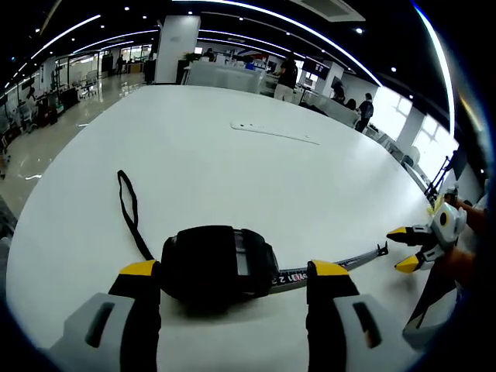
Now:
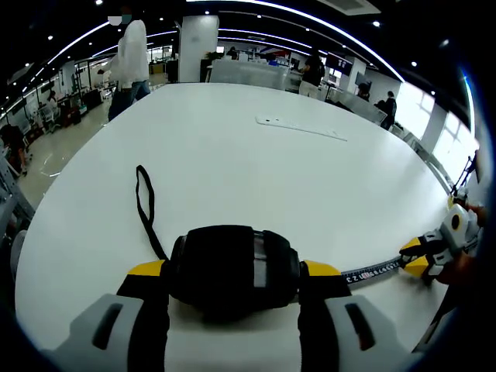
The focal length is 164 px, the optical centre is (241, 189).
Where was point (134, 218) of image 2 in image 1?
[118, 223]
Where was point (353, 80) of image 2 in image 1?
[329, 84]
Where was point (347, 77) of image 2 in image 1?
[323, 81]
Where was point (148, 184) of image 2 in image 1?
[130, 189]
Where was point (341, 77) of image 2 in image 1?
[317, 80]
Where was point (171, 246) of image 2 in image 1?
[160, 247]
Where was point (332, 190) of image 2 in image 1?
[304, 191]
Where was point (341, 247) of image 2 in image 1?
[314, 243]
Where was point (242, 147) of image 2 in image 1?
[218, 152]
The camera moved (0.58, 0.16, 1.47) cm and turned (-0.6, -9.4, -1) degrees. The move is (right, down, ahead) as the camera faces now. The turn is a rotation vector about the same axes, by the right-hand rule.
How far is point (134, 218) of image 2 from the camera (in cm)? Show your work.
Same point in image 1: (118, 223)
Lens distortion: too large to triangulate
Depth ≈ 16.0 cm
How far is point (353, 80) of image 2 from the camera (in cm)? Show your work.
Same point in image 1: (329, 84)
Lens distortion: too large to triangulate
Depth ≈ 270.1 cm
